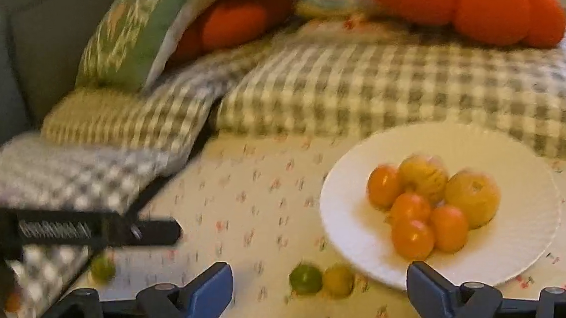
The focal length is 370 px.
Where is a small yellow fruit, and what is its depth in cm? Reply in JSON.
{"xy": [338, 280], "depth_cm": 28.7}
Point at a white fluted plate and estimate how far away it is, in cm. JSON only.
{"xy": [511, 162], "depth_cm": 32.5}
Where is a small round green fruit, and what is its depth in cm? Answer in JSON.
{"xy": [306, 278], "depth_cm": 29.5}
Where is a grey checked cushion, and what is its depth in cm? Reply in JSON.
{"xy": [64, 172], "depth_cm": 42.9}
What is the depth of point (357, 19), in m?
0.592
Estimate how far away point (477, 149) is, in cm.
35.0
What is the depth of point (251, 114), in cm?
49.7
